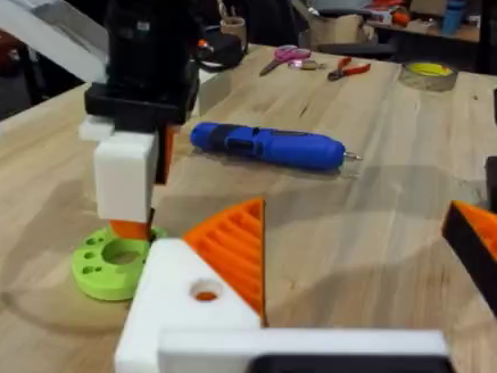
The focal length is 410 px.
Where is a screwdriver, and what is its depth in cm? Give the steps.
Position in the image: (299, 149)
Endpoints: (192, 131), (360, 160)
Size in pixels = sqrt((360 - 192)^2 + (160 - 131)^2) = 170 px
True size: about 23.1 cm
Depth = focal length * true size / size in pixels = 410 * 23.1 / 170 = 55.7 cm
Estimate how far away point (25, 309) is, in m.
0.35
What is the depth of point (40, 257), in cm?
39.8
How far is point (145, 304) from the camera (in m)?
0.13
